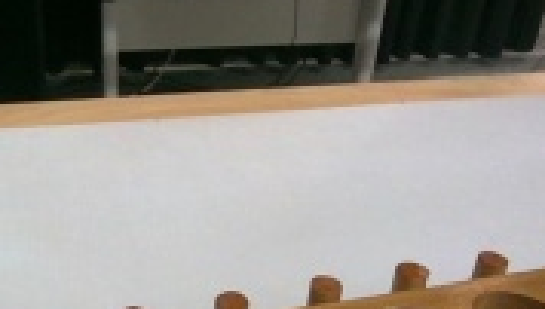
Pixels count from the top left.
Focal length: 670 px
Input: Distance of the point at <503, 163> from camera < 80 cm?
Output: yes
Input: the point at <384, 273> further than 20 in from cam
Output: no
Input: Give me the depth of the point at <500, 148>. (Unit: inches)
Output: 19.6 in
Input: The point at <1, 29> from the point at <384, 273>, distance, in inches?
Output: 63.0 in
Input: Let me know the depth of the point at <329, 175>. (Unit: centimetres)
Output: 43.3 cm
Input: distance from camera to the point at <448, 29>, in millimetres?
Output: 2707 mm
